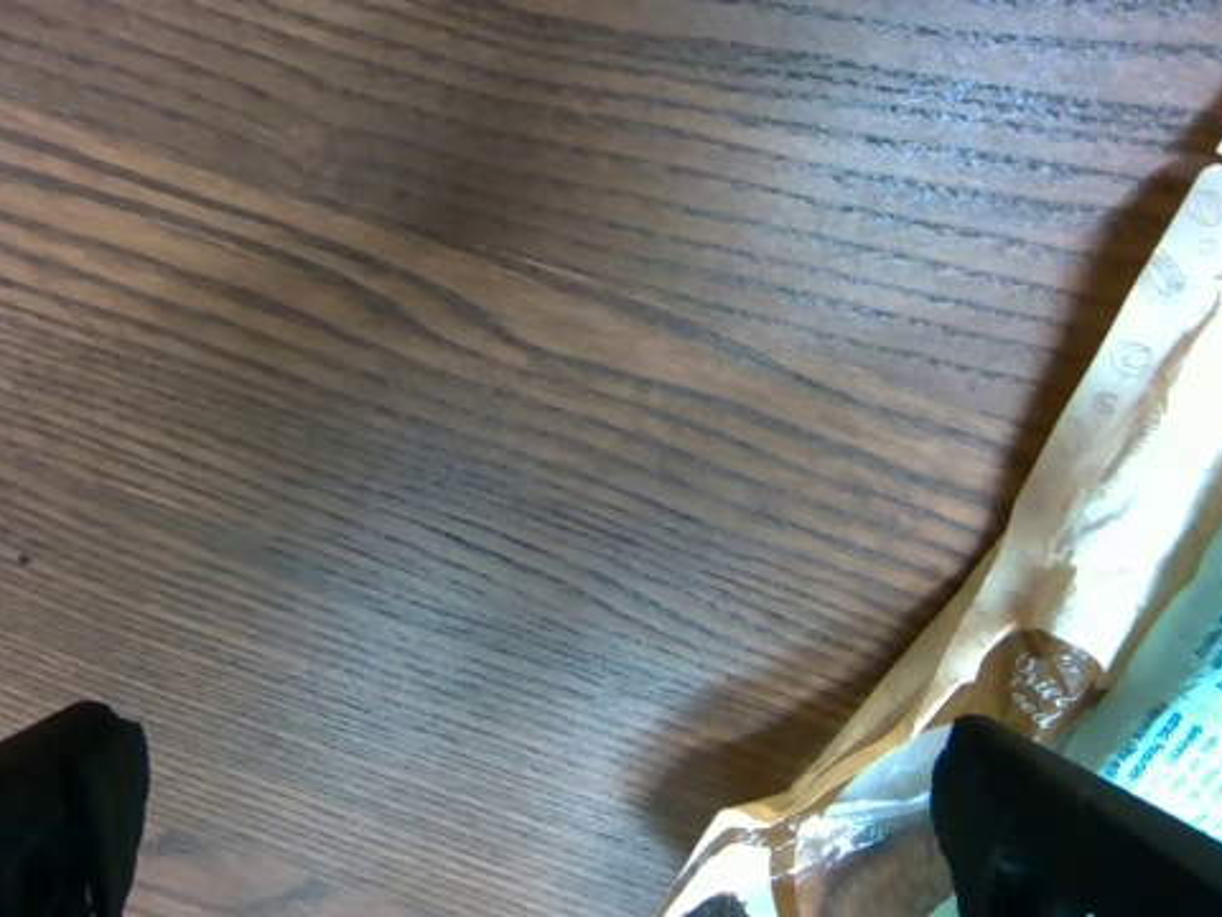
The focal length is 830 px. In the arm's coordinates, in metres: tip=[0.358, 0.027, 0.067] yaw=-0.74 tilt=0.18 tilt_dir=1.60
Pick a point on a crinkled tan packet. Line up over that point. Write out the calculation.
Crinkled tan packet: pixel (1215, 373)
Where the gripper would land: (573, 512)
Gap right in the picture: about 0.107 m
Gap up in the picture: about 0.034 m
Picture right, in the arm's axes = (cos(yaw), sin(yaw)) = (cos(-0.74), sin(-0.74)) = (0.738, -0.674)
Picture up, in the arm's axes = (-sin(yaw), cos(yaw)) = (0.674, 0.738)
Move = gap right * picture right + gap up * picture up = 0.107 * (0.738, -0.674) + 0.034 * (0.674, 0.738) = (0.102, -0.047) m
Target = tip + move = (0.358, 0.027) + (0.102, -0.047) = (0.460, -0.020) m
Length of the move = sqrt(0.102^2 + (-0.047)^2) = 0.112 m
Lined up before moving (within 0.02 m)? 0.112 >= 0.02, so no
